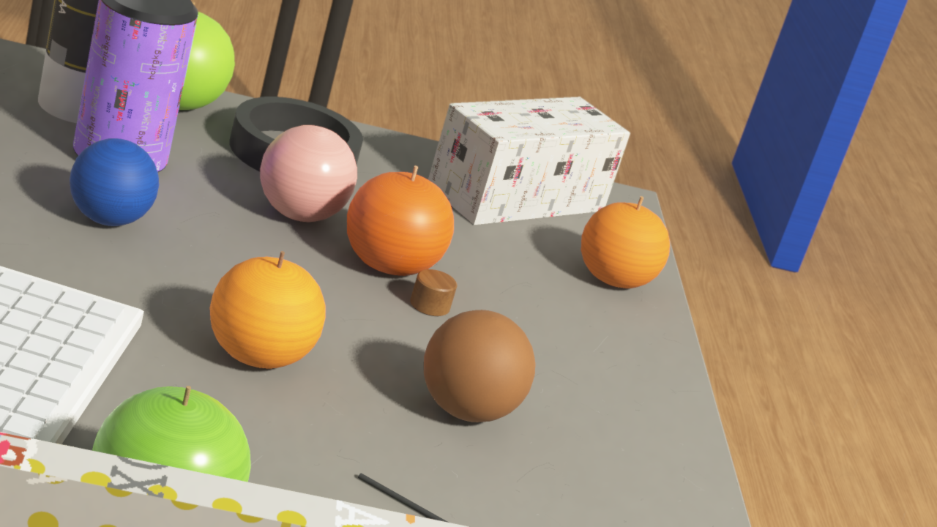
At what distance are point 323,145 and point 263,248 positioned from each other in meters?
0.08

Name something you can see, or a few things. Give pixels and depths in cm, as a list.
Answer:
- ball (308, 173): 116.8 cm
- cylinder (433, 293): 113.2 cm

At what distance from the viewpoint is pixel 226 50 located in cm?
129.4

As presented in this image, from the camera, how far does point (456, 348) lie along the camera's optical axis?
100.5cm

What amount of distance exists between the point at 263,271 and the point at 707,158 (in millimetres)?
2316

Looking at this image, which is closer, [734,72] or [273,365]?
[273,365]

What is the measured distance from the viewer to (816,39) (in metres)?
2.91

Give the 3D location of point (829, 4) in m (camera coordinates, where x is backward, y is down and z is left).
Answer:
(-2.889, -0.432, -0.600)

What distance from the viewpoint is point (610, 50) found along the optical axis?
11.916 ft

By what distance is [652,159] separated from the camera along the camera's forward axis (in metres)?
3.17

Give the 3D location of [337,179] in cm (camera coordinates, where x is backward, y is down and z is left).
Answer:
(-117.7, -5.7, 8.9)

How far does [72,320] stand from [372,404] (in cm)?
18.1

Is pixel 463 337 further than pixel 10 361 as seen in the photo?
Yes

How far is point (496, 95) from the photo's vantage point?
3239mm

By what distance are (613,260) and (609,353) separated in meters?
0.09

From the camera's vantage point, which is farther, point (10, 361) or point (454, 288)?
point (454, 288)

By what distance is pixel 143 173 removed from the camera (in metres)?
1.11

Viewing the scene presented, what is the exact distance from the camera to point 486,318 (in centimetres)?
101.7
